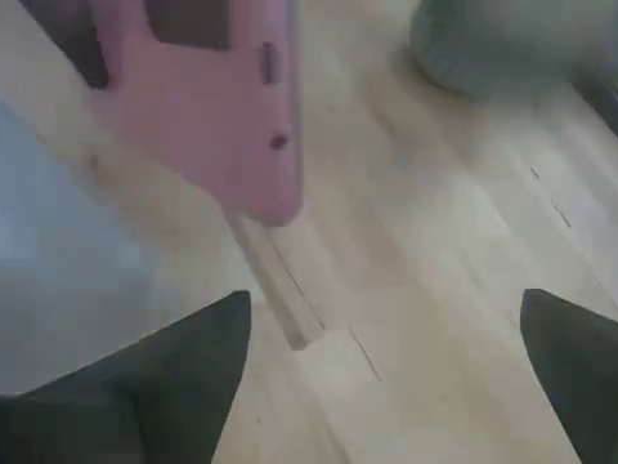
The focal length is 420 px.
**Question:** Give me the depth of pixel (x=186, y=414). (in inches)
**Answer:** 2.9

**Question:** Find the depth of pixel (x=581, y=424). (in inches)
**Answer:** 3.1

**Question:** So how far away from us is pixel (x=452, y=442) in this picture (inches)?
**Answer:** 8.6

